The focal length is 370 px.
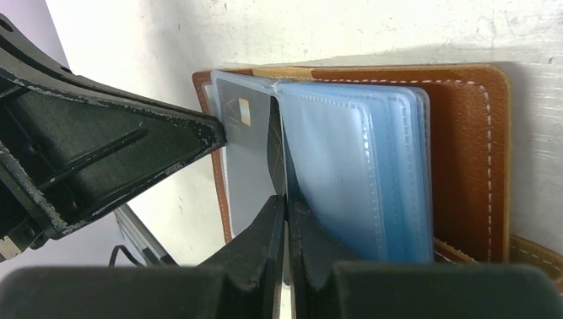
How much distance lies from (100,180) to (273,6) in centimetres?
11.1

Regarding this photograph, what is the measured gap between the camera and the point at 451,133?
0.084m

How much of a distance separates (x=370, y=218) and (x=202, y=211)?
0.206 meters

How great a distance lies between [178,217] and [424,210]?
0.977 ft

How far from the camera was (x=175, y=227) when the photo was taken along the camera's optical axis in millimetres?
371

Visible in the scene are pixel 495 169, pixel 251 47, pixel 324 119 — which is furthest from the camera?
pixel 251 47

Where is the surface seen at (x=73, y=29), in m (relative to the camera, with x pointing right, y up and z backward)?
(-0.246, 0.153, -0.438)

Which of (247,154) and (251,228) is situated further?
(247,154)

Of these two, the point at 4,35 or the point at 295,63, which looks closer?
the point at 295,63

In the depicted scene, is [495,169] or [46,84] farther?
[46,84]

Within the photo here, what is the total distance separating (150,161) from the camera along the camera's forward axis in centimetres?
17.4

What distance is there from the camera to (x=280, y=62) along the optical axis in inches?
5.39

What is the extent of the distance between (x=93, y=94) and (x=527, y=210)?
16.4cm

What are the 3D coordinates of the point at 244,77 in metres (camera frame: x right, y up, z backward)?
(-0.015, 0.034, -0.150)

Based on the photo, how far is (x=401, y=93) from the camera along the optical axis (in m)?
0.080

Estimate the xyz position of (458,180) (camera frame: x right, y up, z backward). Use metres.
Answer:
(0.043, -0.005, -0.086)

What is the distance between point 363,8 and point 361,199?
0.171 feet

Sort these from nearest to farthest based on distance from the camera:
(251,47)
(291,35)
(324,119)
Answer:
(324,119), (291,35), (251,47)

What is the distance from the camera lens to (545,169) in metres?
0.075

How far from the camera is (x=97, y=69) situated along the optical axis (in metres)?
0.407

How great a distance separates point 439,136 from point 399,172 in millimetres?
14

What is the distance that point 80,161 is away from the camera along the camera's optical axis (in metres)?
0.165

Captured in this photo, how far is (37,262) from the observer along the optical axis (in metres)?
0.651
